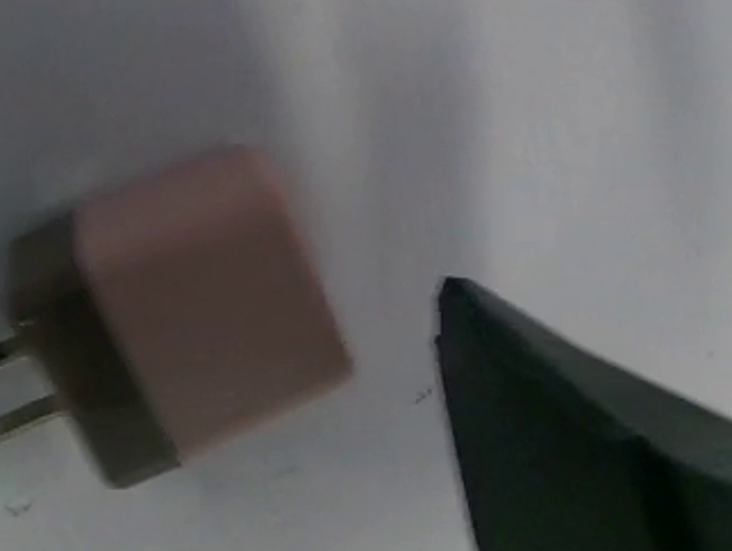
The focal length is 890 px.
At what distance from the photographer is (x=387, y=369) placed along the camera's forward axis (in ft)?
0.565

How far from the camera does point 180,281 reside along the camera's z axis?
0.127 meters

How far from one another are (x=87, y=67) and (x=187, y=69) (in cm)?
1.6

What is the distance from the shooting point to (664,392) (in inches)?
4.08

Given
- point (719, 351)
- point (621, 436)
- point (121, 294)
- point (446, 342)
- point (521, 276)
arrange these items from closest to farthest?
point (621, 436), point (121, 294), point (446, 342), point (521, 276), point (719, 351)

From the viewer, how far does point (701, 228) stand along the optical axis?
178 mm

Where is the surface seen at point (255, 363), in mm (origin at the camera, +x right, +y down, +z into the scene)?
(-17, 13, 135)

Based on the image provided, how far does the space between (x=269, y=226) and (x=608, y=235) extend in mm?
73

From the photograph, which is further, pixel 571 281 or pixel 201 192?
pixel 571 281

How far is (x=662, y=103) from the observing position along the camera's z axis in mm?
163

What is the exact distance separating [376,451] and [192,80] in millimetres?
83

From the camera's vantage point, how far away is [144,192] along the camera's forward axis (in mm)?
136

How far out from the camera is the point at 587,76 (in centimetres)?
15.7

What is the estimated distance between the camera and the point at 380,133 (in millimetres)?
150

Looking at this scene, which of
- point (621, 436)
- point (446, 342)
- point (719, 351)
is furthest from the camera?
point (719, 351)

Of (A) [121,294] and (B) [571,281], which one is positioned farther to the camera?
(B) [571,281]

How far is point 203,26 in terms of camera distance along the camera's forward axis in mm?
133

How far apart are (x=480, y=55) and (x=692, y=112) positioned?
0.141 ft

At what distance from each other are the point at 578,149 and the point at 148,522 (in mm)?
106

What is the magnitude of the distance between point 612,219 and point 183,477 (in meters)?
0.093

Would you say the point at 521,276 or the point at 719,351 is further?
the point at 719,351

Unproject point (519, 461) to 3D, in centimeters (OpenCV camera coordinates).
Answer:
(1.8, 2.2, 11.4)

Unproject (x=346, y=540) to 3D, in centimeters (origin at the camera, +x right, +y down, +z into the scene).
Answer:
(-0.5, 5.4, 18.8)
